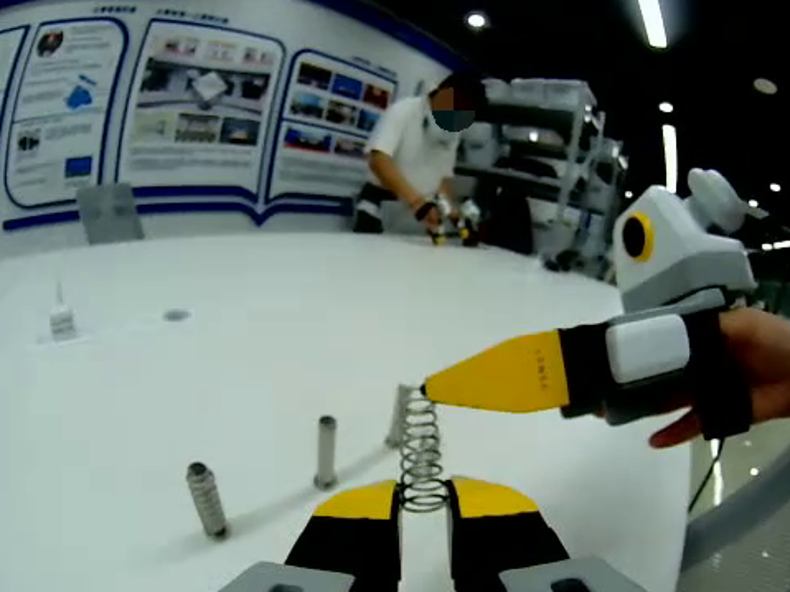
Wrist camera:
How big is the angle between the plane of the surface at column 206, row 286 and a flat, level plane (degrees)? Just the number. 0
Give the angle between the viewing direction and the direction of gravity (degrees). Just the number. 73
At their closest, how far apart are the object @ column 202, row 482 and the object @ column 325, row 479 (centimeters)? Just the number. 7.1
